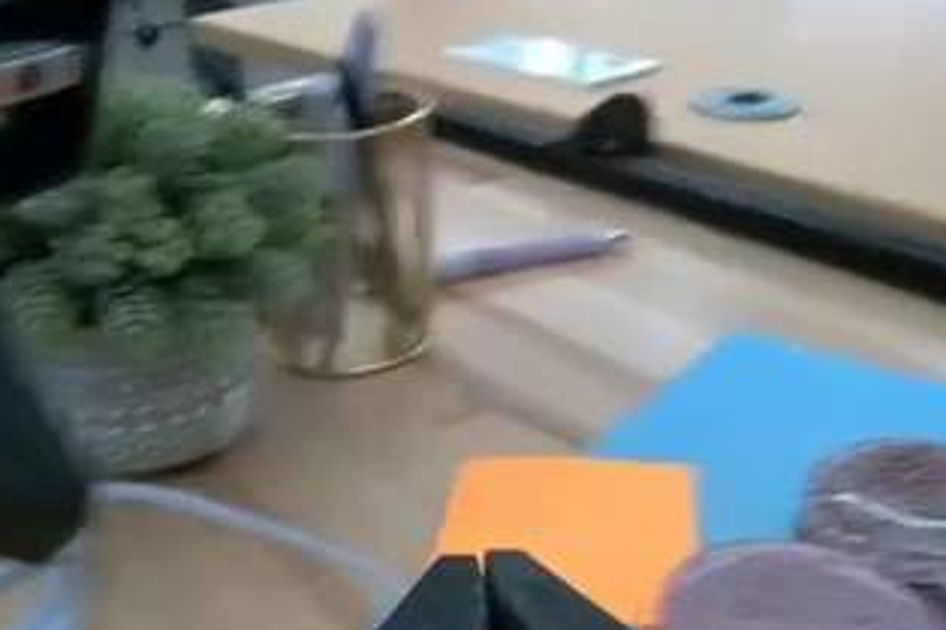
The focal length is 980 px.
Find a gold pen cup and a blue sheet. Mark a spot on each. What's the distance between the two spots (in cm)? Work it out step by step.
Gold pen cup: at (353, 327), depth ≈ 40.5 cm
Blue sheet: at (769, 402), depth ≈ 36.2 cm
Offset across the image ≈ 15.9 cm
Depth offset = 40.5 - 36.2 = 4.3 cm
Distance = √(offset across the image² + depth offset²) = √(15.9² + 4.3²) = 16.5 cm
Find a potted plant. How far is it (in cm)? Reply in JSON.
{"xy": [134, 263], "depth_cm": 28.8}
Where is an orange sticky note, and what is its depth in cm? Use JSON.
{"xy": [595, 513], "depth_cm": 30.3}
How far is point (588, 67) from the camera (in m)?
0.781
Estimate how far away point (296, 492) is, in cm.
34.5
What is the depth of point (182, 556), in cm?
32.0
